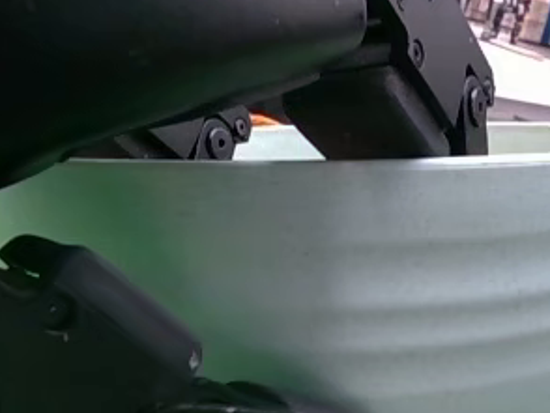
<question>How far is the surface at (498, 219) from where the picture was taken? Roughly is fine.</question>
<answer>99 millimetres</answer>
<question>What's the distance from my viewpoint to the surface at (391, 150)? Roughly is fine.</question>
<answer>106 millimetres</answer>
<question>How far is the surface at (391, 150) away from the surface at (199, 255)? Roughly is fine.</question>
<answer>31 millimetres</answer>
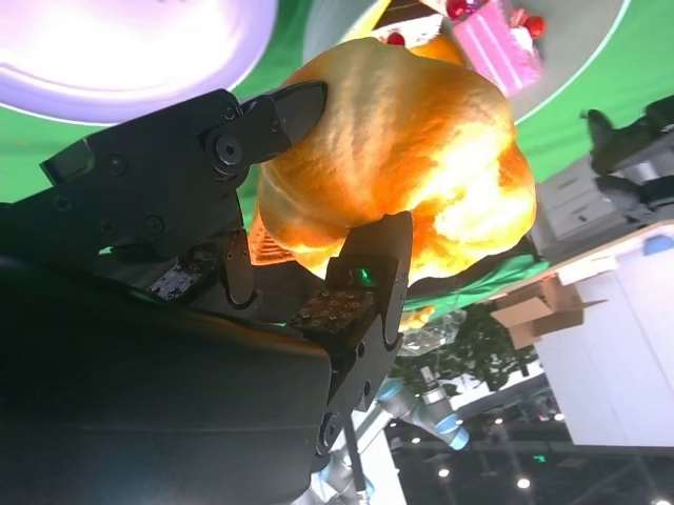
<question>How far is the surface at (573, 178) from where the picture was taken? Roughly is fine.</question>
<answer>2026 millimetres</answer>
<question>What's the distance from my viewpoint to the surface at (562, 340)? Roughly is fine.</question>
<answer>2487 millimetres</answer>
<question>How far is the surface at (611, 422) away from the surface at (573, 178)? Roughly is fine.</question>
<answer>1454 millimetres</answer>
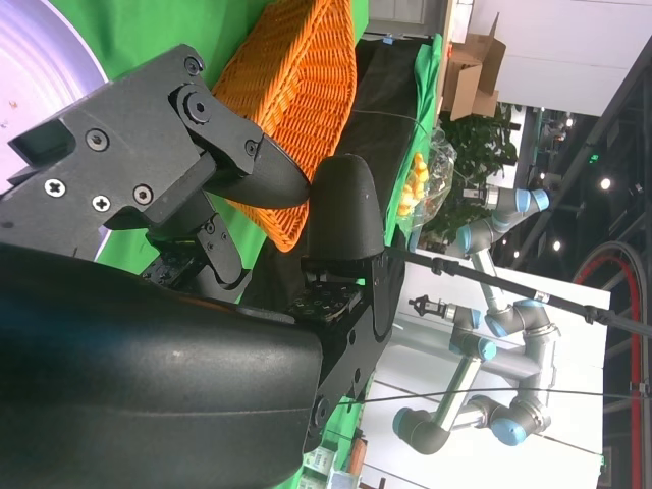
<question>How far is the surface at (499, 18) from where the picture was taken? Roughly is fine.</question>
<answer>2171 millimetres</answer>
<question>What's the distance from my viewpoint to the surface at (619, 323)? Roughly is fine.</question>
<answer>842 millimetres</answer>
<question>How far is the surface at (633, 15) away from the surface at (464, 301)? Roughly is fine.</question>
<answer>1721 millimetres</answer>
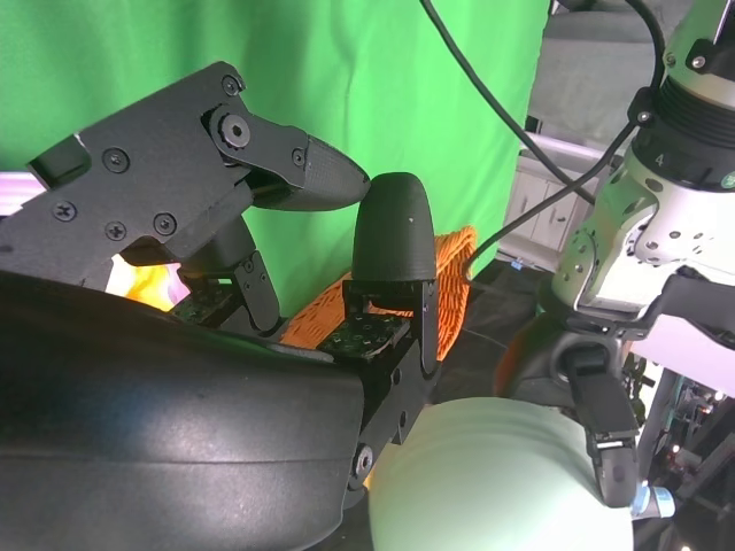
<question>How far is the surface at (92, 114) from where the picture was taken? Roughly is fine.</question>
<answer>203 millimetres</answer>
<question>What's the distance from my viewpoint to the surface at (258, 102)? Roughly is fine.</question>
<answer>280 millimetres</answer>
<question>How far is the surface at (616, 289) away from the surface at (258, 102)? Roughly is fine.</question>
<answer>258 millimetres</answer>
